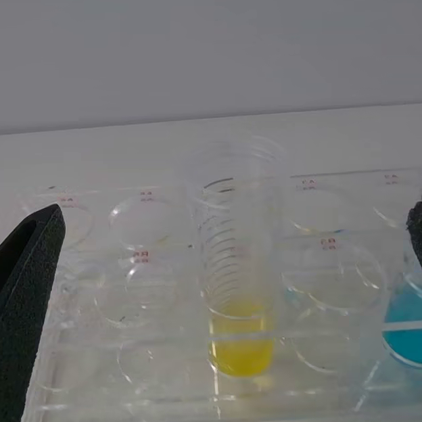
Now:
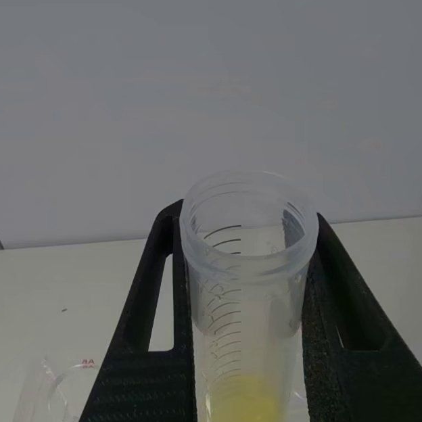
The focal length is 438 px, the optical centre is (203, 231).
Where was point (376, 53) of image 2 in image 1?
out of view
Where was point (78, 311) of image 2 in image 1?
[68, 189]
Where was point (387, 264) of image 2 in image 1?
[395, 145]
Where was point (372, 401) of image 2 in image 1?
on the gripper
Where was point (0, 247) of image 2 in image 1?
out of view
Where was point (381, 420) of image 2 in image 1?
on the gripper
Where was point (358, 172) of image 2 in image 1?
[369, 48]
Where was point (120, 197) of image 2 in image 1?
[112, 75]
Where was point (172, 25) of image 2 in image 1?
out of view
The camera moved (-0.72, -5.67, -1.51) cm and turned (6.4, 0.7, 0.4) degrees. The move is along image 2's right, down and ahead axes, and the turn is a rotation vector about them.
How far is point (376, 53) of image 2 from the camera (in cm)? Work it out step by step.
Match in image 1: out of view, so can't triangulate
Depth ≈ 31.4 cm
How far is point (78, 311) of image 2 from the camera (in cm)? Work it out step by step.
Match in image 1: (68, 189)
Lens distortion: small
Without the rotation = (68, 189) rotated by (-6.4, -0.7, -0.4) degrees = (63, 239)
Disparity in y = 239 - 311 = -72 px
Pixels from centre = 239 - 231 = 8 px
Depth = (focal length × move down - pixels from centre × move ahead) / disparity = (438 × (-5.67) - 8 × (-1.51)) / (-72) = (-2483.46 - (-12.08)) / (-72) = -2471.38 / (-72) = 34.3 cm
